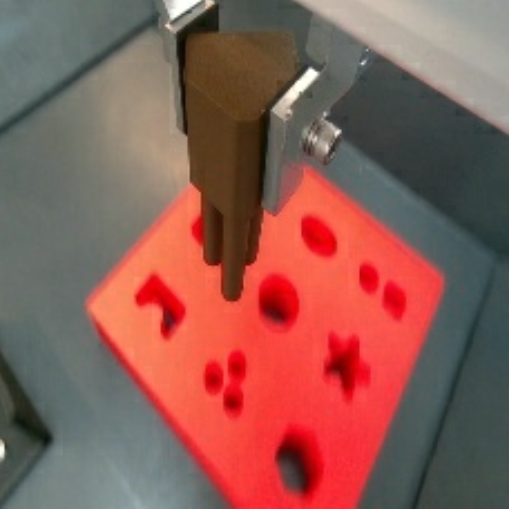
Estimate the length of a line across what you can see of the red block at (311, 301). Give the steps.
Actual size ≈ 23.2 cm
Edges: (186, 442), (379, 226)
Size in the image = √((379 - 186)² + (442 - 226)²) = 290 px
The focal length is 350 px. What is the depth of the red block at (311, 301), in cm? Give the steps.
Depth = focal length · actual size / size in the image = 350 · 23.2 / 290 = 28.0 cm
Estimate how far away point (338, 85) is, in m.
0.101
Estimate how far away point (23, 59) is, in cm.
45.9
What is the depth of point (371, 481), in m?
0.286
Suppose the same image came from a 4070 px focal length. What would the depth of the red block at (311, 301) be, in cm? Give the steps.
Depth = focal length · actual size / size in the image = 4070 · 23.2 / 290 = 325.6 cm
